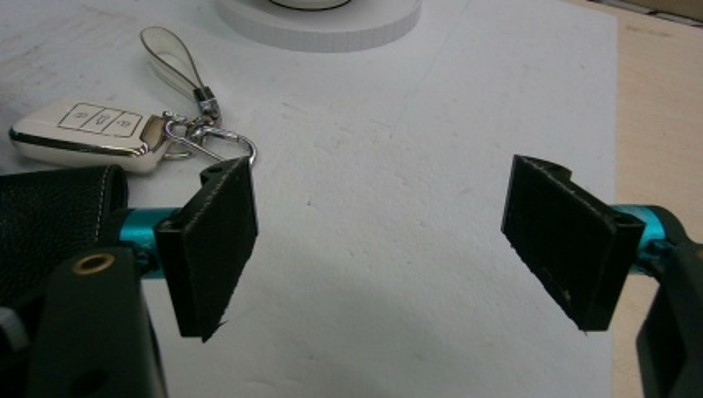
How far into the scene is pixel <642, 183>, counting from the camera?
A. 0.40 m
B. 0.79 m
C. 0.20 m

C

How far into the scene is pixel <551, 216>, counting from the camera?
A. 0.03 m
B. 0.09 m
C. 0.05 m

B

How far into the scene is pixel <402, 329>, counting from the camera?
A. 0.26 m
B. 0.13 m

B

How far into the scene is pixel <100, 95>, counting from the camera?
A. 0.20 m
B. 0.43 m

A

How far into the scene is pixel <640, 33>, counting from the camera?
A. 0.34 m
B. 0.64 m
C. 1.19 m

A

How far into the scene is pixel <662, 156>, counting from the camera?
A. 0.11 m
B. 0.22 m
C. 0.44 m
D. 0.89 m

B

distance camera pixel <75, 73>
A. 0.44 m
B. 0.22 m

B

